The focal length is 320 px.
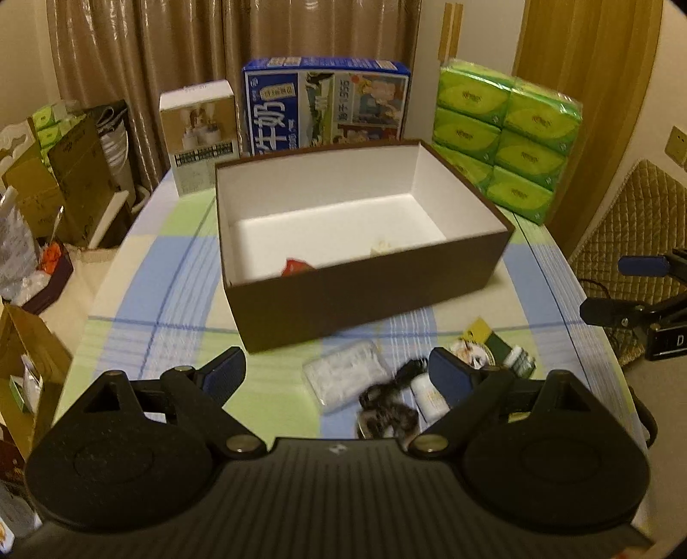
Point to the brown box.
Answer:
(365, 284)

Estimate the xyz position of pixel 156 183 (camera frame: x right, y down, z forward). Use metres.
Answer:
(-0.934, -0.463, 1.419)

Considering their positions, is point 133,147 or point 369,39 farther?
point 133,147

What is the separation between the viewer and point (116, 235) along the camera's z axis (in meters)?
1.093

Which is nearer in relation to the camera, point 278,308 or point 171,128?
point 278,308

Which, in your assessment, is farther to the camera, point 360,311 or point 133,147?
point 133,147

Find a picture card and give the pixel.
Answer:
[475,344]

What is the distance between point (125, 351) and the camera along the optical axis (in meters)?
0.334

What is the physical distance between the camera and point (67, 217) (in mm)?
785

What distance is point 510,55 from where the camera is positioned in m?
0.510

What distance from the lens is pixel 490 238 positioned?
0.339 meters

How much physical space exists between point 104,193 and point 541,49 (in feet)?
5.003

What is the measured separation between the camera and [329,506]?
0.043m

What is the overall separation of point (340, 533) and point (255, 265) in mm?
424

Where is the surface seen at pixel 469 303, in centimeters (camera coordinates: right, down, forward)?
(18.2, 4.1, 41.3)

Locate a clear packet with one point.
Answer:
[344, 381]

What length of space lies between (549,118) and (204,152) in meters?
0.597

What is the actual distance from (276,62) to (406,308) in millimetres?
449

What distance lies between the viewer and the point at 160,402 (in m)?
0.083

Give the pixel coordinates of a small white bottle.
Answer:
[430,396]

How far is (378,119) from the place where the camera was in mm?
509
